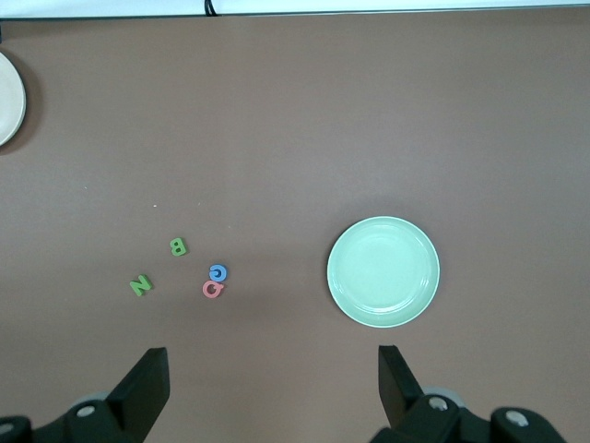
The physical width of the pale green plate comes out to 19.8 cm.
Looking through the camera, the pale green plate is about 64.7 cm away.
